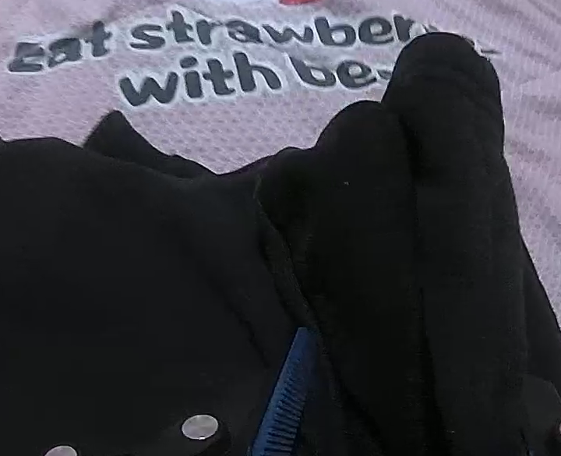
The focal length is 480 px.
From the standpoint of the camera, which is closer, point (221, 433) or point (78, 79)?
point (221, 433)

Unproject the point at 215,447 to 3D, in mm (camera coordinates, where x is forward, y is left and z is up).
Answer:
(75, 12, -36)

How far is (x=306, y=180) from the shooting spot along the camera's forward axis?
0.139 meters

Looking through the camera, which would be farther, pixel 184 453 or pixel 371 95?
pixel 371 95

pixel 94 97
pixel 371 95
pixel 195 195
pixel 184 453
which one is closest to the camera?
pixel 184 453

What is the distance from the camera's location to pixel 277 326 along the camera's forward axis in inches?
5.12

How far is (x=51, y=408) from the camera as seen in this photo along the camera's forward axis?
12.7 centimetres

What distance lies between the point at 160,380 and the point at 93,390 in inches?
0.87

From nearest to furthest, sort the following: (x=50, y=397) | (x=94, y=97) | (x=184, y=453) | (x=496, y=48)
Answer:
(x=184, y=453) → (x=50, y=397) → (x=94, y=97) → (x=496, y=48)

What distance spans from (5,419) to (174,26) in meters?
0.181

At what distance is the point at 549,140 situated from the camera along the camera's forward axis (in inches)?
8.78

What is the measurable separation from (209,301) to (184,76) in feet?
0.358

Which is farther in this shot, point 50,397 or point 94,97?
point 94,97

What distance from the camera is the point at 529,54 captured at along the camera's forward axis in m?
0.252

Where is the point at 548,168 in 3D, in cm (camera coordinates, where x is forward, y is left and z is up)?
(21.5, -13.5, 3.1)

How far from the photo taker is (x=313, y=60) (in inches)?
8.61

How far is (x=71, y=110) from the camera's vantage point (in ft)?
0.615

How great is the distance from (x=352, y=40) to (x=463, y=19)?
0.268 feet

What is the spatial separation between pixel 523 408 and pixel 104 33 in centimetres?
22.2

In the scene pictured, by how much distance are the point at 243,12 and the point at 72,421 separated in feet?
0.640

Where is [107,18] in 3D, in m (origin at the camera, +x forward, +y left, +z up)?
(0.210, 0.090, 0.100)

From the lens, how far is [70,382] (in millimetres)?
131

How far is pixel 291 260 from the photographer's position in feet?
0.435
